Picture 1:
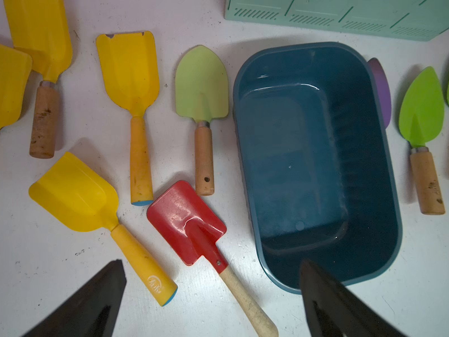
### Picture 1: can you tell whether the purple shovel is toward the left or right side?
Right

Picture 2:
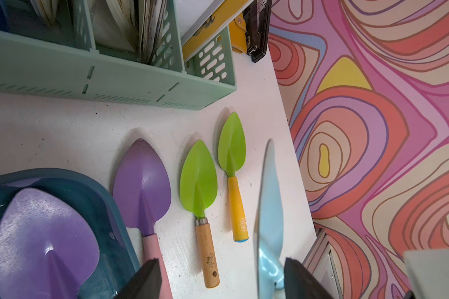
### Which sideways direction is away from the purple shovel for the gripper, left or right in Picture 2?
Right

